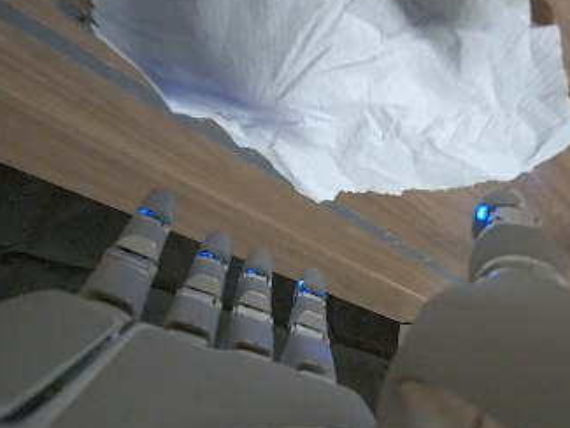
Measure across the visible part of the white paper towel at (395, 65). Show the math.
True size ≈ 20.4 cm
Edge pixels: (135, 65), (562, 65)
Size in pixels = 562 - 135 = 427 px
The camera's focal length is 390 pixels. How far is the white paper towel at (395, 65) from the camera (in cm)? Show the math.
Distance from the camera = focal length × true size / size in pixels = 390 × 20.4 / 427 = 18.6 cm
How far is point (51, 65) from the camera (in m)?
0.23
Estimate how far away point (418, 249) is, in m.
0.40
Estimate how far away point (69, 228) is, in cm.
50.1
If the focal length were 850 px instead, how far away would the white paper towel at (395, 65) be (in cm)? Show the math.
Distance from the camera = focal length × true size / size in pixels = 850 × 20.4 / 427 = 40.6 cm
